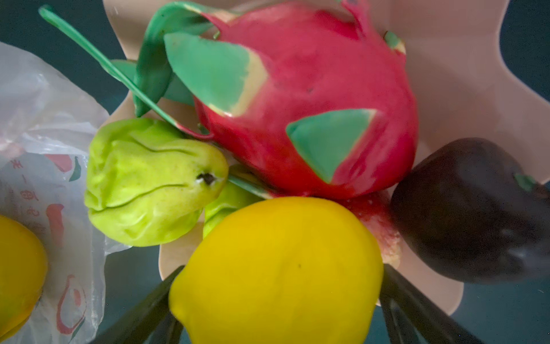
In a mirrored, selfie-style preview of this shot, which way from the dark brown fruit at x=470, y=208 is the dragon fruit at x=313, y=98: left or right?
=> right
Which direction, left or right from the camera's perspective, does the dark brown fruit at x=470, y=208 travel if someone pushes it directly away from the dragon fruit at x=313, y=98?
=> right
